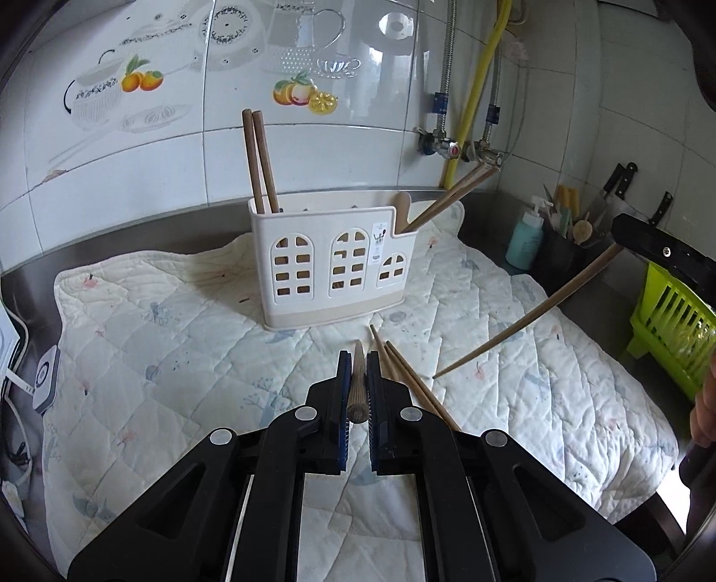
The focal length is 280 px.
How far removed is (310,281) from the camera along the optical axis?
294 millimetres

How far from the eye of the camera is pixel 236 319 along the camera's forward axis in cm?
31.7

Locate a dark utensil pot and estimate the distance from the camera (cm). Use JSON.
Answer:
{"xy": [564, 251], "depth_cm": 43.2}

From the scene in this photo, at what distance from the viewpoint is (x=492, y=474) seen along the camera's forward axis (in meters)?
0.053

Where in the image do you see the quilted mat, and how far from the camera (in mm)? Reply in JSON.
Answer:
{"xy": [179, 340], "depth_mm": 274}

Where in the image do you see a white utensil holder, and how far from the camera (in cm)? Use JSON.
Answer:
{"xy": [331, 264], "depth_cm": 29.2}

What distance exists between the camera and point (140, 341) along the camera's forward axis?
25.7cm

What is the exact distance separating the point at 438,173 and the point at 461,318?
319 millimetres

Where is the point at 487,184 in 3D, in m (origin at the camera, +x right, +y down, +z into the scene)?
(0.313, -0.259, 0.595)

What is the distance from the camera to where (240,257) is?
0.378 metres

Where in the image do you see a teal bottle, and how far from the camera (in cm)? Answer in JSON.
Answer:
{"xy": [524, 237], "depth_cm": 49.9}

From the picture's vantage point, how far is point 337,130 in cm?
37.8

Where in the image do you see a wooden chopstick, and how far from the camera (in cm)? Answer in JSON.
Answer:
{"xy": [357, 385], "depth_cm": 10.0}

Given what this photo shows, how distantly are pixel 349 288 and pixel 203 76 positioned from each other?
35.0 centimetres

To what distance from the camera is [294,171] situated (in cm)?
38.8

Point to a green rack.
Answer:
(671,323)

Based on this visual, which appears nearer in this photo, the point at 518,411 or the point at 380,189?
the point at 518,411

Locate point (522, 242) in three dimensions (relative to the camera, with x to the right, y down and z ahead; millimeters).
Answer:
(340, -97, 505)

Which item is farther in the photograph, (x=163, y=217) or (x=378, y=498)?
(x=163, y=217)

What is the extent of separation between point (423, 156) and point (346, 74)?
21.7 centimetres

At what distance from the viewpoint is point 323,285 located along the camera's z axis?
0.303 meters

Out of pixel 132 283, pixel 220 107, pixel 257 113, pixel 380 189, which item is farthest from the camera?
pixel 380 189

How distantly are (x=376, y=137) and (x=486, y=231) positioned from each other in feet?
1.291
